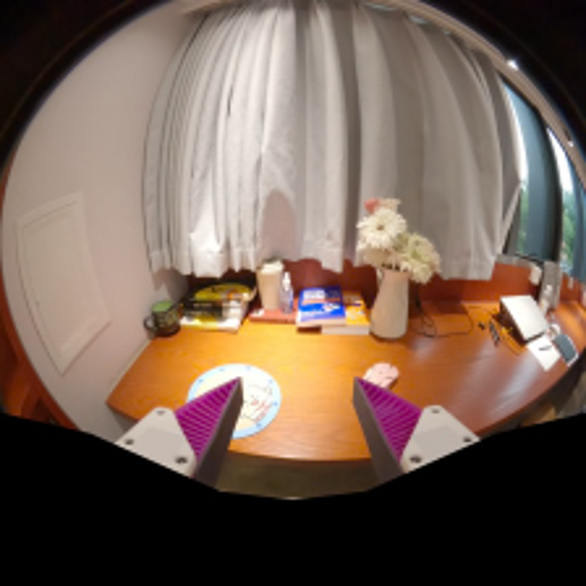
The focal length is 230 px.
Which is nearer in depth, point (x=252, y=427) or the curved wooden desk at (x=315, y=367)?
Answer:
point (x=252, y=427)
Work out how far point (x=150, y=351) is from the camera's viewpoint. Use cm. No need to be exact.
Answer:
~59 centimeters
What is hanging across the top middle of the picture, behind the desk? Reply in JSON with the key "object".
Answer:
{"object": "curtain"}
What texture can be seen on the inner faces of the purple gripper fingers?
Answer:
Thin parallel ridges
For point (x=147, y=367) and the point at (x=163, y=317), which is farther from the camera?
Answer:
the point at (x=163, y=317)
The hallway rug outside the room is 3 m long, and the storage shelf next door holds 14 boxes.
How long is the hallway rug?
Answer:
The hallway rug is 3 m long.
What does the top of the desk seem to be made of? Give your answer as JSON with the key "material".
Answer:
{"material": "wood"}
